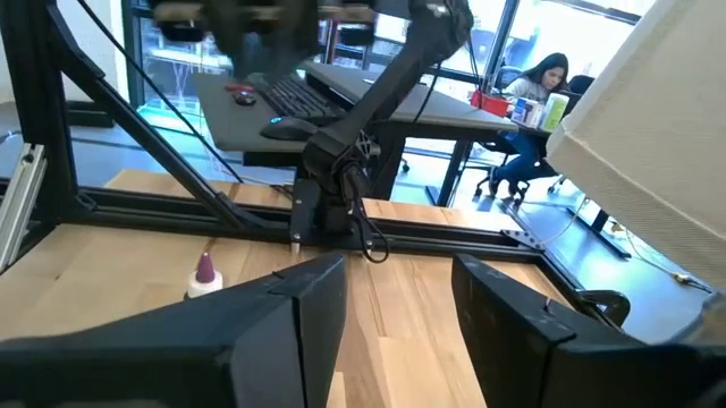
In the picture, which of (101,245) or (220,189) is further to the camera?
(220,189)

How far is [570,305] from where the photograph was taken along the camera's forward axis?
55.0 cm

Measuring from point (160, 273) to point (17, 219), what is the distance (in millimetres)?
160

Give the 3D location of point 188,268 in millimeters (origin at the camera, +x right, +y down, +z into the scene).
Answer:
(-223, 78, 451)

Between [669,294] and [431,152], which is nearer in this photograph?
[669,294]

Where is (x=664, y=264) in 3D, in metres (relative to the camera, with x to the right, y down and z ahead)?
(2.198, 0.452, 2.747)

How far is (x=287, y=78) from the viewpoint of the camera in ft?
3.822

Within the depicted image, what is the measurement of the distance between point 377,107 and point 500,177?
2906mm

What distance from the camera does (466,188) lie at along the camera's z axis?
3.346 meters

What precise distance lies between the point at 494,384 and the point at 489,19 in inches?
146.06

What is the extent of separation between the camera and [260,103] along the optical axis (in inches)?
36.96

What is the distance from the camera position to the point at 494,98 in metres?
2.370

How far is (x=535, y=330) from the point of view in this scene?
0.208 ft

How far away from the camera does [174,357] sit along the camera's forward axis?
35mm

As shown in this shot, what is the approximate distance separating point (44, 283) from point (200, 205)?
0.198 metres

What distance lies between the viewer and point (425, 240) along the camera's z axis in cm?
60.5

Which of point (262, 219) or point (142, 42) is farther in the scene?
point (142, 42)
